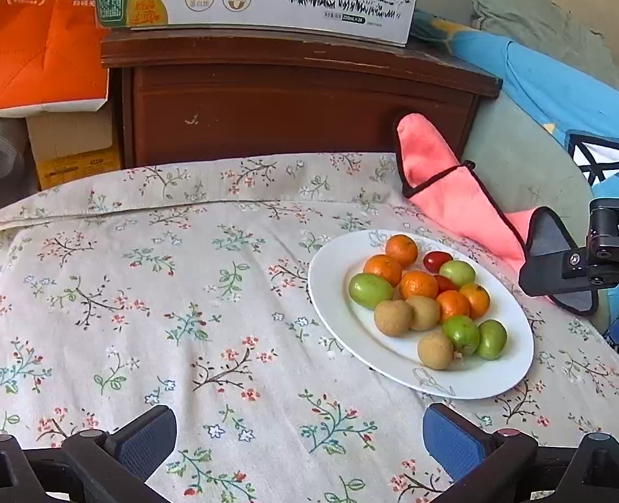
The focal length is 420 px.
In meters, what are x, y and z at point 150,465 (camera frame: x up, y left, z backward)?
(-0.062, 0.047, -0.104)

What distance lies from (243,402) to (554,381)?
26.8 centimetres

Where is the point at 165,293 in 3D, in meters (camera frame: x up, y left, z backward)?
(-0.032, 0.118, -0.324)

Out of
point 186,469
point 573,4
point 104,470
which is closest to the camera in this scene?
point 104,470

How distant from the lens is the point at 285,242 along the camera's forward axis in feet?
1.324

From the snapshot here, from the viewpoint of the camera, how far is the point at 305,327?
31.7 cm

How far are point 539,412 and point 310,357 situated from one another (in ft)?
0.635

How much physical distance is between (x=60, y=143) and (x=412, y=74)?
0.479 m

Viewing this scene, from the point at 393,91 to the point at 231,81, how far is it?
203 millimetres

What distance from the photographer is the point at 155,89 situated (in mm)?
401

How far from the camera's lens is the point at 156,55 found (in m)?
0.365

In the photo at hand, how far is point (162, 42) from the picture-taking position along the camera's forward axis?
357 millimetres

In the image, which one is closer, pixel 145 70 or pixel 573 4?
pixel 145 70

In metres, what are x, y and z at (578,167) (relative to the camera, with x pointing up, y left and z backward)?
(0.112, -0.317, -0.414)

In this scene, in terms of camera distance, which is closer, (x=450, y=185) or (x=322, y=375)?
(x=322, y=375)

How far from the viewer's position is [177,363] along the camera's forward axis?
270 millimetres

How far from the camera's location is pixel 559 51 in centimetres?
75.2

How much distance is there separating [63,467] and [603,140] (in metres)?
0.525

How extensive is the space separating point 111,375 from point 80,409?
3.3 cm

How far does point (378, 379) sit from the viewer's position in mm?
282

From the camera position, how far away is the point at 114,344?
0.274m

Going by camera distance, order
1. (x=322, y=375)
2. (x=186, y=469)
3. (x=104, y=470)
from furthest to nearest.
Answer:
(x=322, y=375) → (x=186, y=469) → (x=104, y=470)

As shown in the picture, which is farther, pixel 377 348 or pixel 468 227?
pixel 468 227
